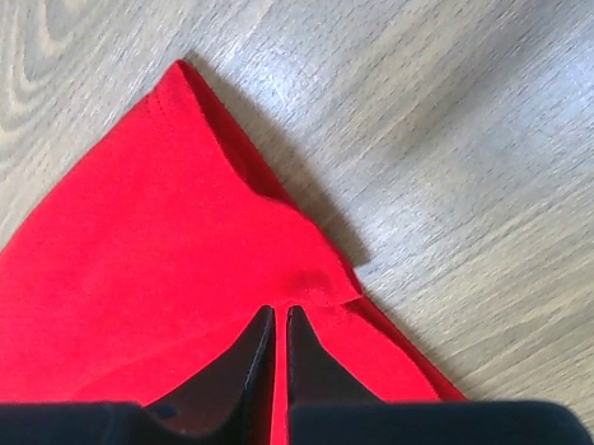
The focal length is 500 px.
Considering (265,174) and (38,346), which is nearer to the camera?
(265,174)

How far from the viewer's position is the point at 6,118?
0.694ft

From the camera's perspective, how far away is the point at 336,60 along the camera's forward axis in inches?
6.64

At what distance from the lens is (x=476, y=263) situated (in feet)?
0.63

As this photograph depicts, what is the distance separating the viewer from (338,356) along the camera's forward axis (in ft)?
0.73

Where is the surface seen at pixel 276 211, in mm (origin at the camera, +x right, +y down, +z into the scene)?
(-7, -4, 183)

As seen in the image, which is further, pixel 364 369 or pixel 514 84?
pixel 364 369

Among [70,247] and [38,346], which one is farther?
[38,346]

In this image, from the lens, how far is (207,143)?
176 mm

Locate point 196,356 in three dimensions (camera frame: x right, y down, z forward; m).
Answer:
(-0.049, 0.065, 0.240)

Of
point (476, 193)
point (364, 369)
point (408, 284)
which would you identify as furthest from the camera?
point (364, 369)

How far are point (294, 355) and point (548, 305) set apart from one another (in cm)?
13.4

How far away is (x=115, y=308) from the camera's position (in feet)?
0.77

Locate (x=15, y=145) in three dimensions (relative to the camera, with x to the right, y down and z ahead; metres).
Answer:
(-0.122, -0.033, 0.217)

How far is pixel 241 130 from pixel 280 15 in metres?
0.04

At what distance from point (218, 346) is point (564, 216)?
156 mm

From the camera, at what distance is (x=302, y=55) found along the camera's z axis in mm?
170

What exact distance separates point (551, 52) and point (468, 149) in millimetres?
37

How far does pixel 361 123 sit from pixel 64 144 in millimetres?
125

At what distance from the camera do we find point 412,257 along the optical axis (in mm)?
196

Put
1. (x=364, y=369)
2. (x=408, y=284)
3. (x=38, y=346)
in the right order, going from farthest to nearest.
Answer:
(x=38, y=346) > (x=364, y=369) > (x=408, y=284)

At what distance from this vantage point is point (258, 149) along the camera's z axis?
0.19 m

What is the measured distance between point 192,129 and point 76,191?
0.222 ft
